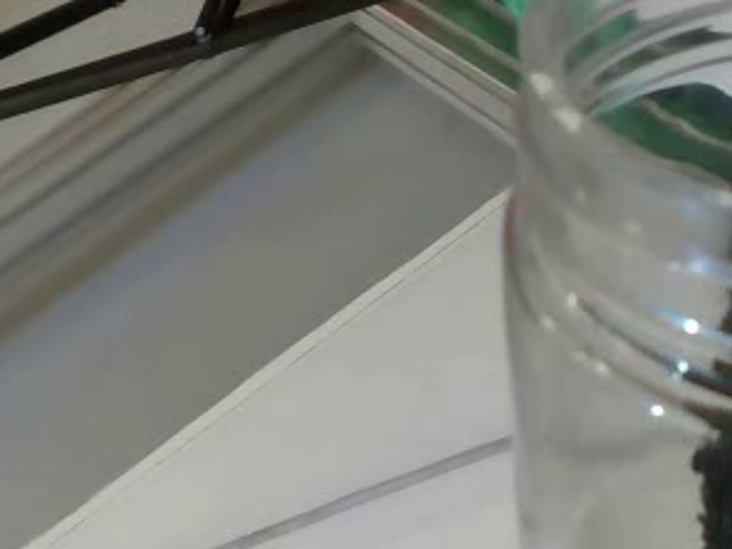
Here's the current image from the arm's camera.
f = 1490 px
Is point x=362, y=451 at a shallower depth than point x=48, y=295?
Yep

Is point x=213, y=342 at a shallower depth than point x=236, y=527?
Nope

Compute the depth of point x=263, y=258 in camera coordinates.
Around 105.2 cm

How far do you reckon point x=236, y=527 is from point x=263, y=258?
Around 25.5 cm

